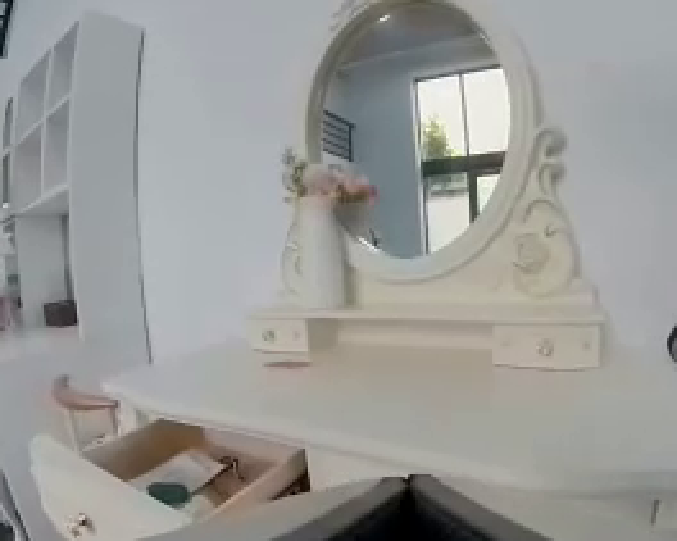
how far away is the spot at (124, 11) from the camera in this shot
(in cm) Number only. 147.3
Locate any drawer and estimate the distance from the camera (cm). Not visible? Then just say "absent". (173, 475), 54.3 centimetres
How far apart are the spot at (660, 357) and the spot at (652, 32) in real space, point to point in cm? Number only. 62.7
